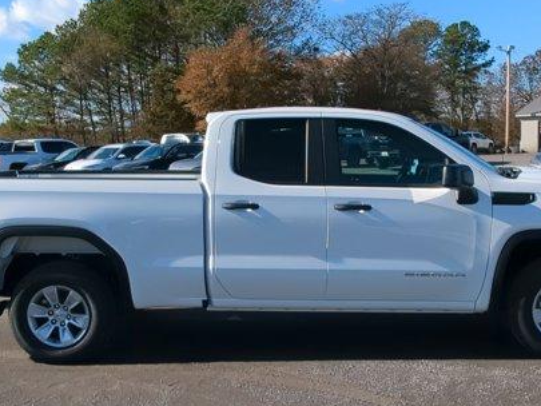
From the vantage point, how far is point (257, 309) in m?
6.08

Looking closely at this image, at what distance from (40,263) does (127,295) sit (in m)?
0.79

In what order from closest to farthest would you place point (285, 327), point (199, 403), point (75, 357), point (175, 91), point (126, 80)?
point (199, 403)
point (75, 357)
point (285, 327)
point (175, 91)
point (126, 80)

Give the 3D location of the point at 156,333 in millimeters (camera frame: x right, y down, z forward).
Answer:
(-1036, 1190, 7247)

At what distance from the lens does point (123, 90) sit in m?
69.3

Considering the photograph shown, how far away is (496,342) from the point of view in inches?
262

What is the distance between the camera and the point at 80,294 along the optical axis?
619 centimetres

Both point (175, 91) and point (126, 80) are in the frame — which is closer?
point (175, 91)

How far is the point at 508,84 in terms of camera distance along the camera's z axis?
2380 inches

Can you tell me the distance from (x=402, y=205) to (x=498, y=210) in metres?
0.72

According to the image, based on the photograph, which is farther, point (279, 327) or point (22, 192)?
point (279, 327)

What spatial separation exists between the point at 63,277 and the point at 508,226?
3.39 metres

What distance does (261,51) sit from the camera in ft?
150

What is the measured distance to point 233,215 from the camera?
5924mm

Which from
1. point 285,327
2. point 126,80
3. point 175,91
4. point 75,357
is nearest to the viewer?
point 75,357

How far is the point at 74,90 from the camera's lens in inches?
2800

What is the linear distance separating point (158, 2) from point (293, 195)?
188 feet

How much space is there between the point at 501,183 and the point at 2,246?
3.83 m

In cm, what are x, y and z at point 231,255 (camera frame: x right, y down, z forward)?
(-29, 40, 596)

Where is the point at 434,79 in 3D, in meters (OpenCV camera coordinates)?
(11.32, -8.50, 54.77)

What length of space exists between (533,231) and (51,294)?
3716 mm

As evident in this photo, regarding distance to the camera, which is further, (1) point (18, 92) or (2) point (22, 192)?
(1) point (18, 92)

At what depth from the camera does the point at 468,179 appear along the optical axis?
5.73 meters
